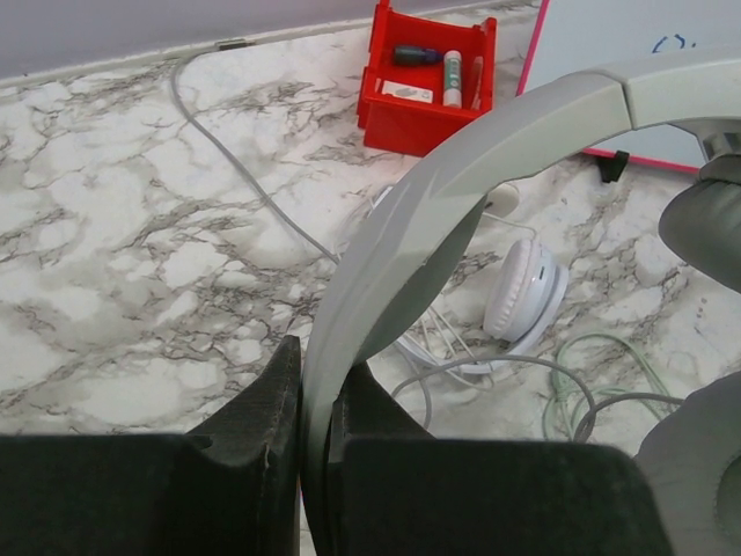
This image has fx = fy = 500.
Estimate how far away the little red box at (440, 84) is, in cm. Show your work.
Real size ≈ 12.3 cm
Endpoints: (364, 71), (492, 93)
Apparent size = sqrt((492 - 364)^2 + (93 - 71)^2) = 130 px
Distance = focal length * real size / apparent size = 500 * 12.3 / 130 = 47.3 cm
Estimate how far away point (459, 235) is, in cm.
10.3
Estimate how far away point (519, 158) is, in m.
0.088
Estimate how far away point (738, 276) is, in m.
0.098
